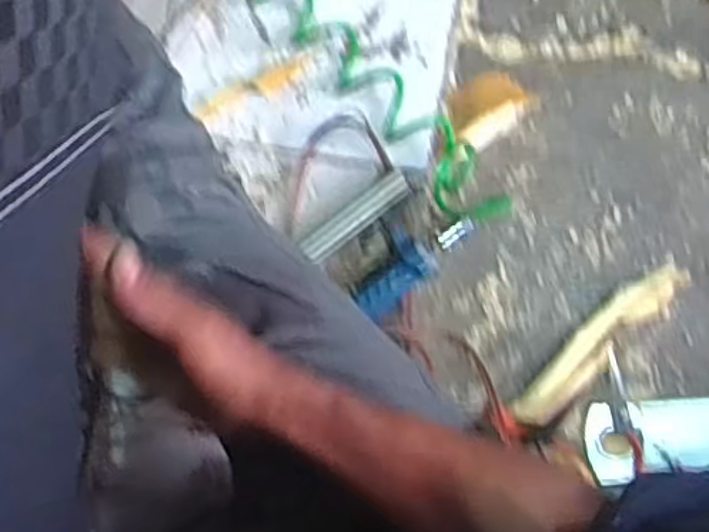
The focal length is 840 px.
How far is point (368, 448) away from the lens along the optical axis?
0.48m

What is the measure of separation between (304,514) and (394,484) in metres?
0.14

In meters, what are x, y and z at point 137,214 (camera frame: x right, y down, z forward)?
(-0.154, -0.037, 0.598)

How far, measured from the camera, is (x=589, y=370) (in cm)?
83.3

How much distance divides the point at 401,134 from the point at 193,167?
278 mm

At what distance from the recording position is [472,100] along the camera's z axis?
849mm

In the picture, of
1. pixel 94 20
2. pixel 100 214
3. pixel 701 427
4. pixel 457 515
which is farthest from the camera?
pixel 701 427

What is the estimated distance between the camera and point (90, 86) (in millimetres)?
300

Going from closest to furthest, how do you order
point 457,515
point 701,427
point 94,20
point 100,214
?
point 94,20 < point 457,515 < point 100,214 < point 701,427

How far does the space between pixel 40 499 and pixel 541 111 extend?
2.069 feet

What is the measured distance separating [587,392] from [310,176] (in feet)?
1.15

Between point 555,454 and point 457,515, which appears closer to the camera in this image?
point 457,515

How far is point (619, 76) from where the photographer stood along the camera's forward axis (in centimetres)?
84.3

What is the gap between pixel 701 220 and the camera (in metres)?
0.83

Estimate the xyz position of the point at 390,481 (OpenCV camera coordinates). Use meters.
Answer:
(0.020, 0.120, 0.475)

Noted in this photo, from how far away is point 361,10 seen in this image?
854 millimetres

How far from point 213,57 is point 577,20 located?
1.239ft

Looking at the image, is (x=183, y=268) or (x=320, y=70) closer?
(x=183, y=268)

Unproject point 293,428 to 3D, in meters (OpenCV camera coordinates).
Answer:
(-0.034, 0.091, 0.477)

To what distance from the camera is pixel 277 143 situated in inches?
33.83

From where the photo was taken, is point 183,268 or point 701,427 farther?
point 701,427

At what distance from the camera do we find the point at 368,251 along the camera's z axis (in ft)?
2.82

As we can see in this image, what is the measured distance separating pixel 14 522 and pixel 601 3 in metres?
0.74
